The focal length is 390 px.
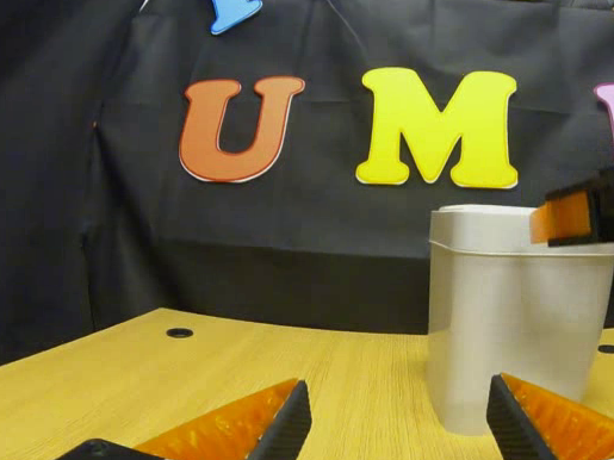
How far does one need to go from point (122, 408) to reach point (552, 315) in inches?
18.93

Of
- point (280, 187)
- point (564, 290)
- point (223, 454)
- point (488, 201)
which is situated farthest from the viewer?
point (280, 187)

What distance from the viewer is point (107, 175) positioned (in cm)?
87.1

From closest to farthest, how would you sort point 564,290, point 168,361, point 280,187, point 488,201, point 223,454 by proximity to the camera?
point 223,454 < point 564,290 < point 168,361 < point 488,201 < point 280,187

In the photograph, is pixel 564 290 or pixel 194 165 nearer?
pixel 564 290

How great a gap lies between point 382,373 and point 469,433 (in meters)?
0.206

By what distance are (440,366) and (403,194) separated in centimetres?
45.0

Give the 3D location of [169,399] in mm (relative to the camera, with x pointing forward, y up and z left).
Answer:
(407, -230, 182)

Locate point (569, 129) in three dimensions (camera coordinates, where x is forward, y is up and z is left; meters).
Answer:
(0.636, 0.249, -0.537)

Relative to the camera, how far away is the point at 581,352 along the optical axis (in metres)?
0.289

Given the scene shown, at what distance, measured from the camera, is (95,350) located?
0.526 m

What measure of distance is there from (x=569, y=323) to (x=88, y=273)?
1010 mm

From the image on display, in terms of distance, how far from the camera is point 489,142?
695 millimetres

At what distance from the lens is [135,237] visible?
2.861ft

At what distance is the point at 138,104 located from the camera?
0.867 metres

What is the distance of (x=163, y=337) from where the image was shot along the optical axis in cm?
63.8

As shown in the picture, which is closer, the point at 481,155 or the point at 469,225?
the point at 469,225

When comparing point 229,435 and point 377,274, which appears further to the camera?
point 377,274

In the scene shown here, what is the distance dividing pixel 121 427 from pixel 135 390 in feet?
0.312

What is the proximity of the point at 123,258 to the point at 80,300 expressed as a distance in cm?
18.3

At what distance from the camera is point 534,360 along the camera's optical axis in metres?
0.297

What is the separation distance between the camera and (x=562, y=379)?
293 mm

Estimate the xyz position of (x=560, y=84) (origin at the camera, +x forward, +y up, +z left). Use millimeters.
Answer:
(649, 380, -540)
